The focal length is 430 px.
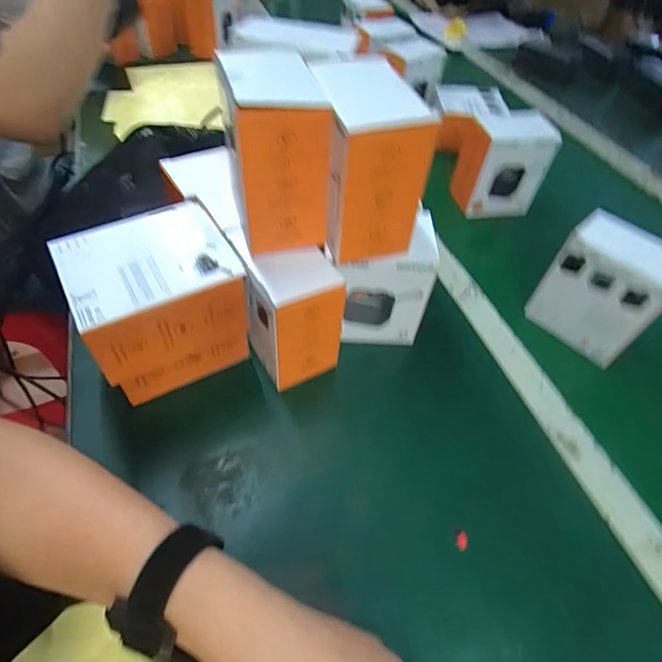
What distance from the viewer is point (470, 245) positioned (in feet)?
2.213

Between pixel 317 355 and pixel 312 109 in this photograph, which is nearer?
pixel 312 109

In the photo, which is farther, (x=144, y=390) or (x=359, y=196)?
(x=144, y=390)

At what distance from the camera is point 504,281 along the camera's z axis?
680 mm

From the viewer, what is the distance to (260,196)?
1.051 ft

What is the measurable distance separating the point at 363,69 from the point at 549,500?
0.375m

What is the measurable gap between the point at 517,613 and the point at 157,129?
586 mm

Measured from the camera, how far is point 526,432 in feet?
1.275

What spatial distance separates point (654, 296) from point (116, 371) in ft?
1.493

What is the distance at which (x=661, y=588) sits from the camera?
318 millimetres

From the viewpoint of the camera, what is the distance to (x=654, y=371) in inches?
21.19

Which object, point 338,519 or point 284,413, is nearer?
point 338,519

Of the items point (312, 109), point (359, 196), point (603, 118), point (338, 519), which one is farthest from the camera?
point (603, 118)

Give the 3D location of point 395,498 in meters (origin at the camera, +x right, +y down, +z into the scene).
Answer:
(0.053, 0.137, 0.355)

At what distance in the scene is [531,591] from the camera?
313 mm

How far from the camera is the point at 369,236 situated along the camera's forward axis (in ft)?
1.119

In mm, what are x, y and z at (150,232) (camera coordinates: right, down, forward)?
(-138, -75, 333)

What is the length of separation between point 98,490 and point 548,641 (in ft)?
1.004

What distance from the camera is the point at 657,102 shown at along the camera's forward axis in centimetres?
87.5

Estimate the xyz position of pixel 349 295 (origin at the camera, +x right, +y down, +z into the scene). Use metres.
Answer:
(0.017, -0.032, 0.393)

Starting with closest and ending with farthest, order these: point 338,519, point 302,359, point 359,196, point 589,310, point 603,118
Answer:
point 359,196, point 338,519, point 302,359, point 589,310, point 603,118

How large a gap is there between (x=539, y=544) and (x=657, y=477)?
0.288 metres

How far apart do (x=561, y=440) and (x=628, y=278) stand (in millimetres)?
160
